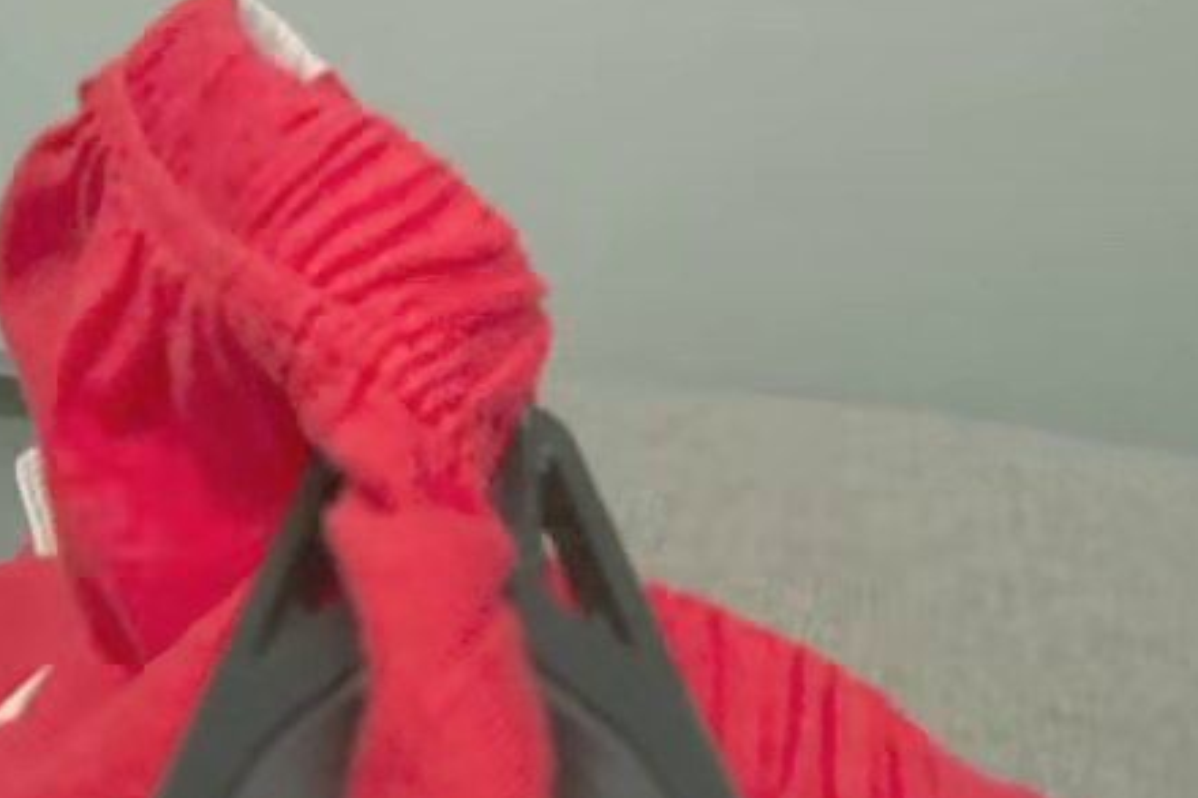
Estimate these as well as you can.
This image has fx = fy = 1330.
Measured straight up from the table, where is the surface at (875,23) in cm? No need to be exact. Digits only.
0

